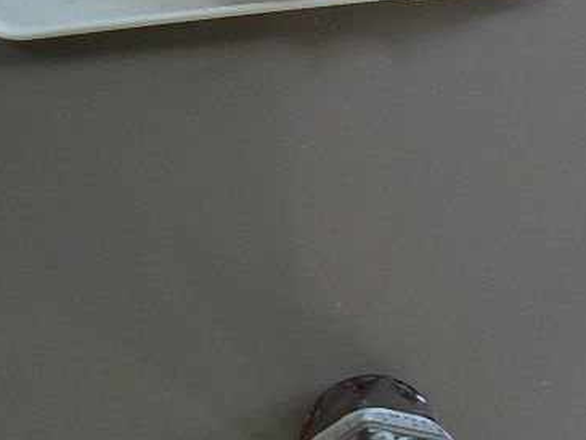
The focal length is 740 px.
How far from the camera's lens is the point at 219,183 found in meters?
0.36

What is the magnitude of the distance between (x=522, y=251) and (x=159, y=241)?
0.564ft

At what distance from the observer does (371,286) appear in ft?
1.14

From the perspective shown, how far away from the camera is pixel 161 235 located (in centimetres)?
35.9

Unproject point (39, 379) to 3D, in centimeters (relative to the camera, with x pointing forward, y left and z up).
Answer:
(35.8, 12.0, -7.6)

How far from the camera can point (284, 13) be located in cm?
36.3

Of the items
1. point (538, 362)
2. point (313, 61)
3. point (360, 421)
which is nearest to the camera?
point (360, 421)

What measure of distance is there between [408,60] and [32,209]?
19.3 cm

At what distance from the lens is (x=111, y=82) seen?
0.37m

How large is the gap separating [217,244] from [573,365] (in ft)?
0.58

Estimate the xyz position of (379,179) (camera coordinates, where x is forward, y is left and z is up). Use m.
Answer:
(0.352, -0.041, 0.019)

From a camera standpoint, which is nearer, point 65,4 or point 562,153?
point 562,153

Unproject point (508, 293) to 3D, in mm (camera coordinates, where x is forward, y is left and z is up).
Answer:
(341, -101, -34)

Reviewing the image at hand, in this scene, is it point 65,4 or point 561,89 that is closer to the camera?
point 561,89

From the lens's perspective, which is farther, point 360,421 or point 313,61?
point 313,61

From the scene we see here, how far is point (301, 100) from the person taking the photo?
35.9cm

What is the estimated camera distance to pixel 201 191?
1.178 feet

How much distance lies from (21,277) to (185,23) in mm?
145

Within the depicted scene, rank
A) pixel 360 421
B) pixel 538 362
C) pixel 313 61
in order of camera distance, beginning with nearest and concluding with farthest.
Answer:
1. pixel 360 421
2. pixel 538 362
3. pixel 313 61

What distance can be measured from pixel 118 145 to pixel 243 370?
12.3cm

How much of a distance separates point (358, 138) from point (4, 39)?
17.9cm

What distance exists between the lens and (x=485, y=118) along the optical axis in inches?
13.77

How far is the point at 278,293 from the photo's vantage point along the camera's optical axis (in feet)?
1.15
